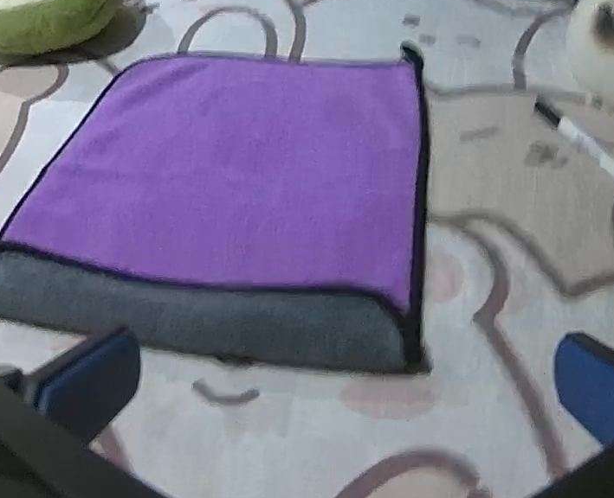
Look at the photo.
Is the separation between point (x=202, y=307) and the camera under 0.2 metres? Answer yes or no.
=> No.
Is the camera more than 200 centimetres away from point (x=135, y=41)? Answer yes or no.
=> No.
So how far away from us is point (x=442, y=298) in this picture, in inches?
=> About 15.5 inches from the camera.
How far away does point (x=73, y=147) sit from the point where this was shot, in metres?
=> Depth: 0.502 metres.
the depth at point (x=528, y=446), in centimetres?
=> Point (x=528, y=446) sits about 32.0 centimetres away.
